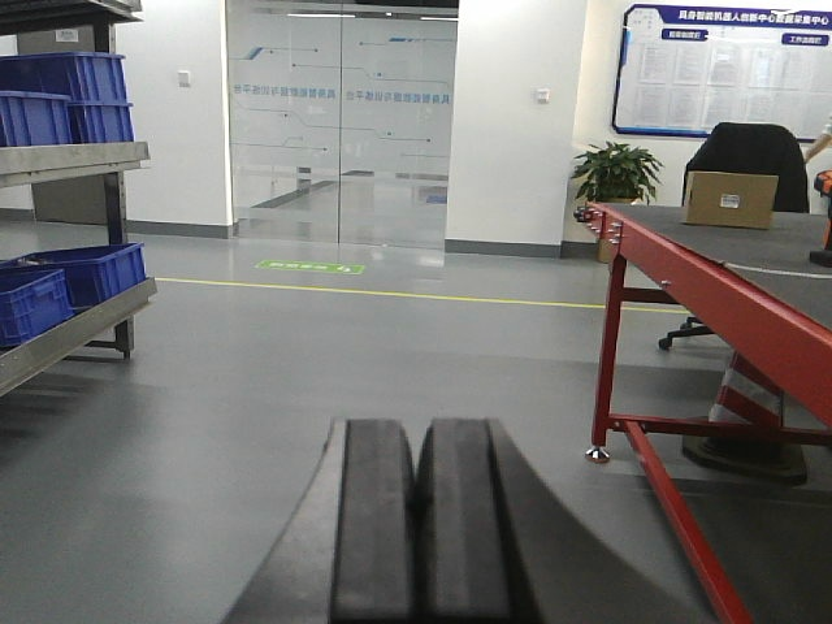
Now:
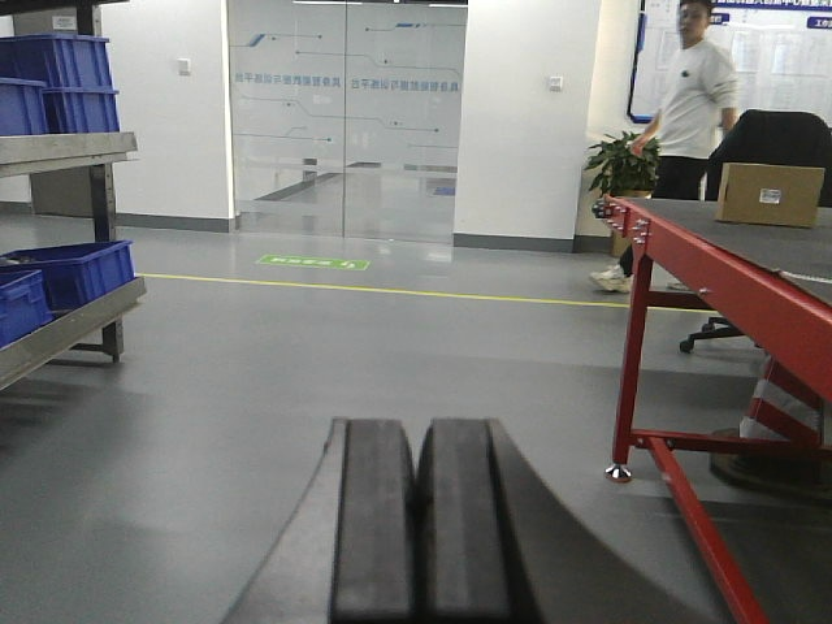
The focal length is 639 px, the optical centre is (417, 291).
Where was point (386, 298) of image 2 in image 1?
[381, 300]
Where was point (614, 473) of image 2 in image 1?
[593, 455]
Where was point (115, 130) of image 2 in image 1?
[129, 140]
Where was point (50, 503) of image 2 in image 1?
[75, 482]
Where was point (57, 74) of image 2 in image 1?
[79, 89]
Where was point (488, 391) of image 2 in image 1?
[478, 385]
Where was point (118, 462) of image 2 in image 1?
[136, 446]
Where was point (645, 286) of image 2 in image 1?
[619, 283]
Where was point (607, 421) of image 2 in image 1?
[588, 411]
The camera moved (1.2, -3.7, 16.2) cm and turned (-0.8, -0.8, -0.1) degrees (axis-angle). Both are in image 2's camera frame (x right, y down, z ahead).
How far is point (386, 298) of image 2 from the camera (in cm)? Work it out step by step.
Match in image 1: (381, 300)
Lens distortion: small
With the camera's turn undone = (381, 300) rotated by (0.8, 0.8, 0.1) degrees = (390, 291)
Shift in y = 291 − 298 = -7 px, too small to triangulate
Estimated depth ≈ 350.2 cm
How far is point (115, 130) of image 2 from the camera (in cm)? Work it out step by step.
Match in image 1: (129, 140)
Lens distortion: small
With the camera's turn undone = (129, 140) rotated by (0.8, 0.8, 0.1) degrees = (139, 131)
Shift in x = 139 − 115 = 24 px
Pixels from centre = 139 − 417 = -278 px
Depth = (focal length × move right − pixels from centre × move ahead) / shift = (639 × 1.2 − (-278) × 16.2) / 24 = (766.8 − (-4503.6)) / 24 = 5270.4 / 24 = 219.6 cm
